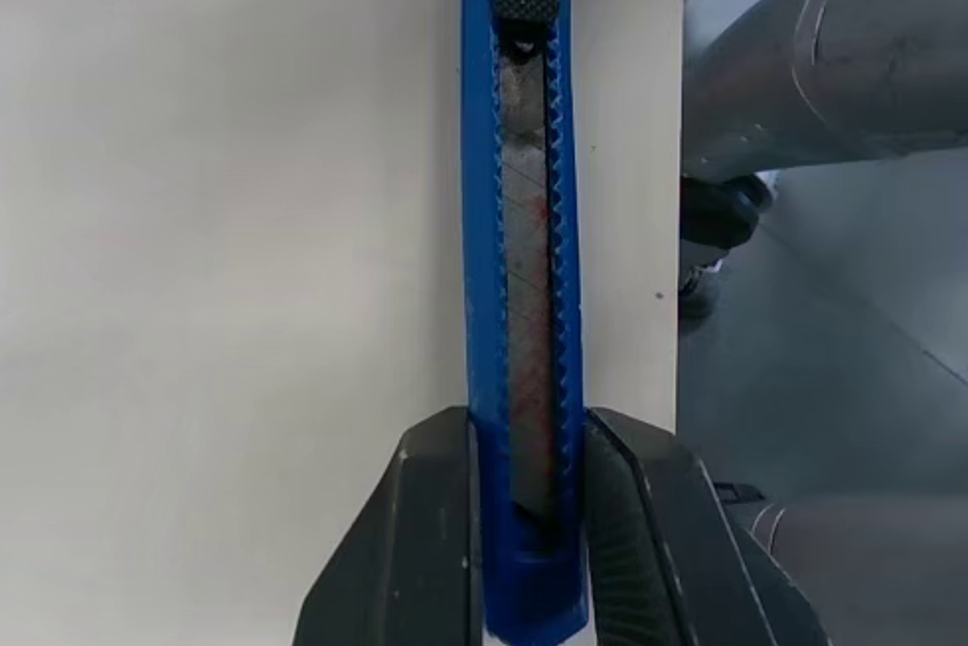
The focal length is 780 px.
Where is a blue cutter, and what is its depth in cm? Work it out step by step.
Location: (516, 245)
Endpoints: (464, 284), (579, 281)
Span in the image = sqrt((579 - 464)^2 + (284 - 281)^2) = 115 px
Actual span ≈ 1.4 cm
Distance = focal length * actual span / span in the image = 780 * 1.4 / 115 = 9.5 cm
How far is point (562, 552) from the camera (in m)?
0.093
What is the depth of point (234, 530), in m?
0.104
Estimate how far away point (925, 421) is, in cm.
81.4
